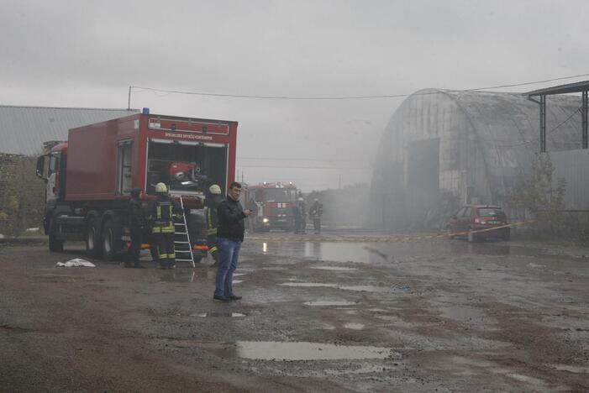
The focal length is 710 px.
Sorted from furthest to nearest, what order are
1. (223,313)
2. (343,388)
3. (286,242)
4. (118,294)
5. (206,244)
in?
(286,242) → (206,244) → (118,294) → (223,313) → (343,388)

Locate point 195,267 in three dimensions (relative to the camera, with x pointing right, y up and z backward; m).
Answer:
(-2.31, -1.66, -16.61)

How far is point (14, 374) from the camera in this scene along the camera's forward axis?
5.67 meters

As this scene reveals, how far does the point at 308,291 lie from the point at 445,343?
457 centimetres

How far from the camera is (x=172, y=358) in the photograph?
21.6 feet

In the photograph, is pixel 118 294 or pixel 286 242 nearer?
pixel 118 294

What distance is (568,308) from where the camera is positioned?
1044 centimetres

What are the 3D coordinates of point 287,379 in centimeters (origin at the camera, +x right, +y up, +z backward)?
(-6, -150, -586)

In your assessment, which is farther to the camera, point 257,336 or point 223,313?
point 223,313

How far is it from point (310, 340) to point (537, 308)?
436 centimetres

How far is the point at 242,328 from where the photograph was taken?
8258mm

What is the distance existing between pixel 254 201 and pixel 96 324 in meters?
30.3

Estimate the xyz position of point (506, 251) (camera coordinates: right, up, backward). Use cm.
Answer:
(699, -182, -2350)

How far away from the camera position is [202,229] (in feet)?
55.7

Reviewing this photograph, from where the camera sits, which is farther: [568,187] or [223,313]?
[568,187]

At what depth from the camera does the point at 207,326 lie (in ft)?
27.5

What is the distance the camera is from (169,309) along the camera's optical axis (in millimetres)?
9648

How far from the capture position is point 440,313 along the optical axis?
9.73m

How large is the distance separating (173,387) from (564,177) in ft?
89.5

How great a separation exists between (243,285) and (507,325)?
5.22 metres

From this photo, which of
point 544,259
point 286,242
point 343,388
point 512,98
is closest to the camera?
point 343,388

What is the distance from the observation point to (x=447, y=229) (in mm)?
31516

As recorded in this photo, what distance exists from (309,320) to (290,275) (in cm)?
577
